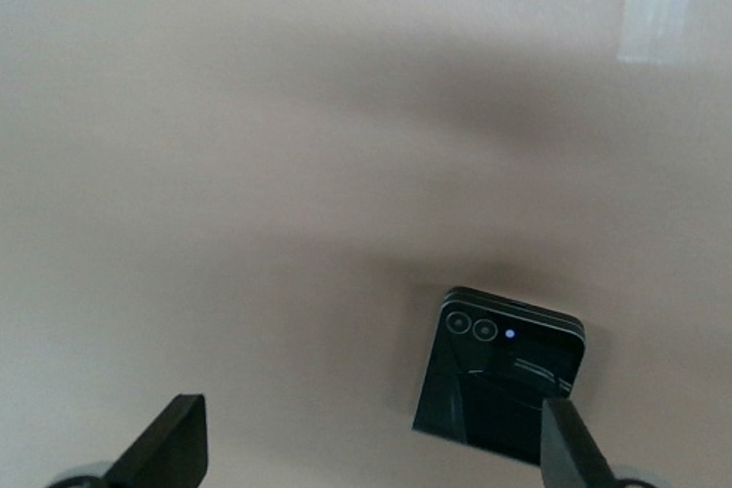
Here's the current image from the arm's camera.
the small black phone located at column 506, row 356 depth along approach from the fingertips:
0.110 m
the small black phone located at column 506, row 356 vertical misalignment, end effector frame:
down by 0.026 m
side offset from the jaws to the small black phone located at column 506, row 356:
right by 0.056 m
